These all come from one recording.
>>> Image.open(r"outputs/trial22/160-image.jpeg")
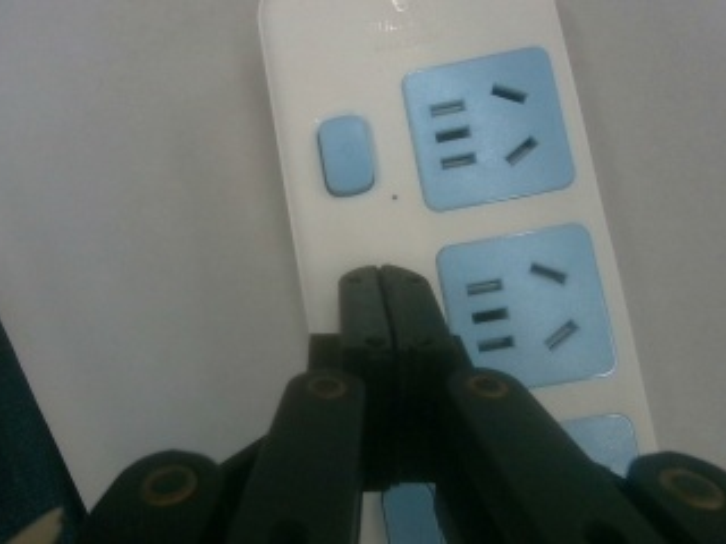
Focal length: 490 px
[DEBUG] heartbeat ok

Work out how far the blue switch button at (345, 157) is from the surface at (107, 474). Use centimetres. 11.4 centimetres
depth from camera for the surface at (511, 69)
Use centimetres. 11.4 centimetres
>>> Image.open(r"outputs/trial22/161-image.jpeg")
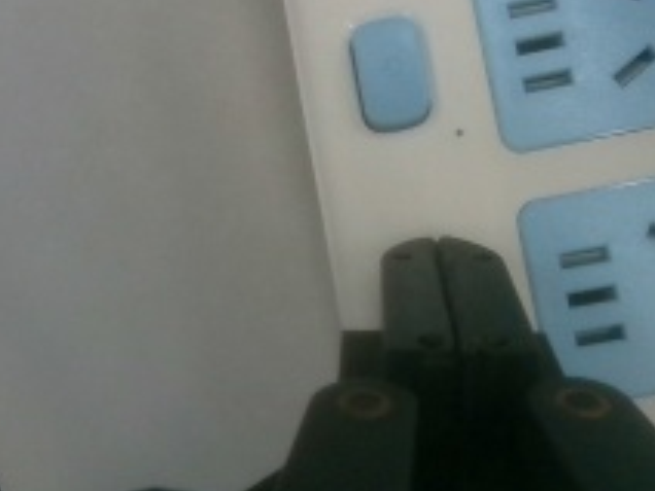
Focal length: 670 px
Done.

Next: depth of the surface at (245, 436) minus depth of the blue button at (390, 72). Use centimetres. 3.2 centimetres
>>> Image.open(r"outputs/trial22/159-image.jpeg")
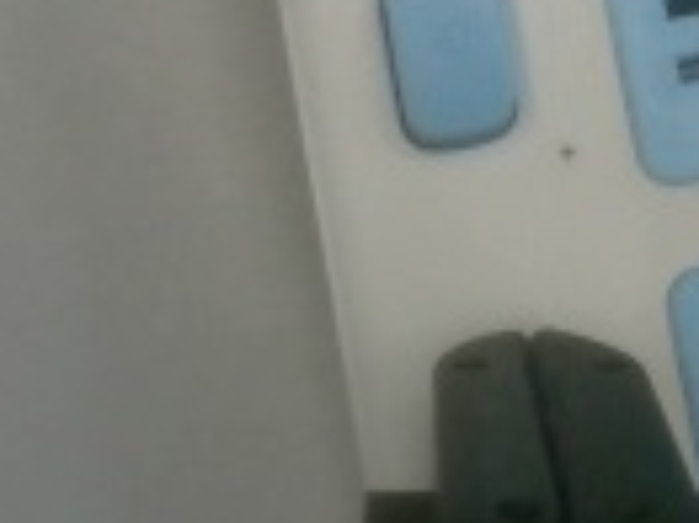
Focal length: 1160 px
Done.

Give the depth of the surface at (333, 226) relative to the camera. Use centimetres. 11.3 centimetres
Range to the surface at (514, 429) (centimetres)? 8.1 centimetres
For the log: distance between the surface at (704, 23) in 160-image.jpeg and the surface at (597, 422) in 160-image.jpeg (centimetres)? 11.7 centimetres
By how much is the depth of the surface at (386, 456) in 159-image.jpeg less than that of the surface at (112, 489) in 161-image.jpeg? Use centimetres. 4.0 centimetres
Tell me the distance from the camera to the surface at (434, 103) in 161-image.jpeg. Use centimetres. 10.9 centimetres
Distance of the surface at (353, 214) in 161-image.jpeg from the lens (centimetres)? 11.1 centimetres
